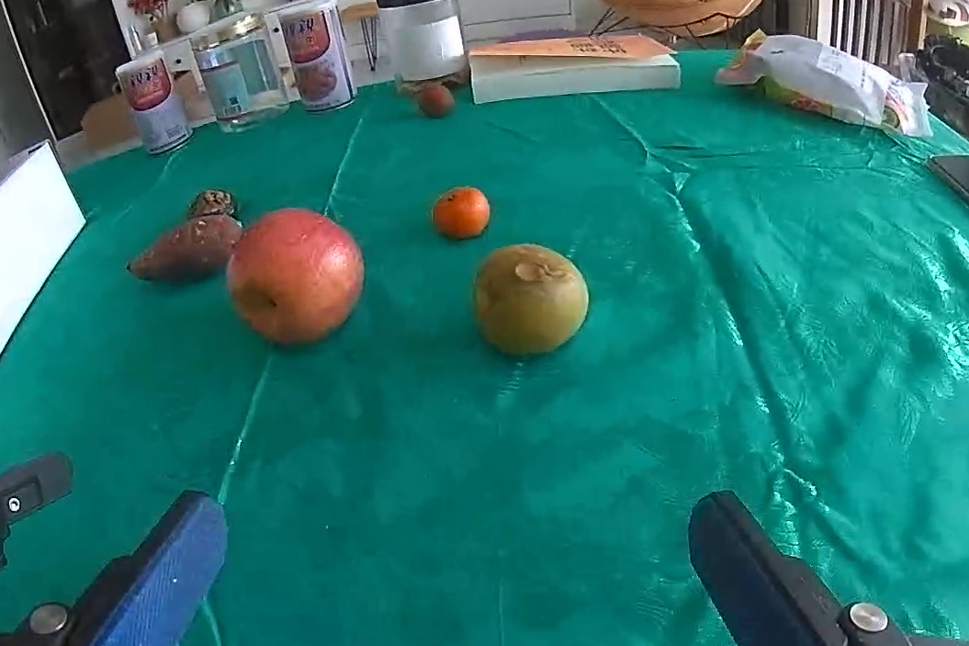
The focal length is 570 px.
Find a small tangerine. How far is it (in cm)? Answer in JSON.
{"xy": [461, 210], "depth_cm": 34.0}
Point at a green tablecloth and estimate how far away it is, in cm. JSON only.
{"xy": [536, 621], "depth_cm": 17.4}
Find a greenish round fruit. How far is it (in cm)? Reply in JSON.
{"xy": [529, 300], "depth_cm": 24.5}
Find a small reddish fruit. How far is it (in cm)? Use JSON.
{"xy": [436, 100], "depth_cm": 49.9}
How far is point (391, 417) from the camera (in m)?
0.25
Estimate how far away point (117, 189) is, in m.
0.54
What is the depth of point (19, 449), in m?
0.27
